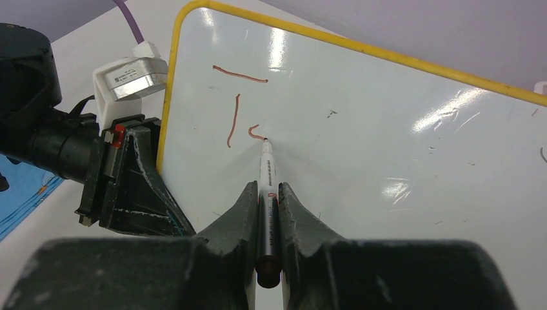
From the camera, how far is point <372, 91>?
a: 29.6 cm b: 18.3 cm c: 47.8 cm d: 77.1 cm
b
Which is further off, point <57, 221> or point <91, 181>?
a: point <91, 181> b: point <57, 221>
b
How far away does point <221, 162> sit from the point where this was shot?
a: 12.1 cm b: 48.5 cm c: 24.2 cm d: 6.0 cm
c
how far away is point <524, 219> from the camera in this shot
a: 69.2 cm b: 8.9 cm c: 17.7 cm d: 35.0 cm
c
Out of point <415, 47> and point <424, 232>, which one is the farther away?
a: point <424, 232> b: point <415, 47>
b
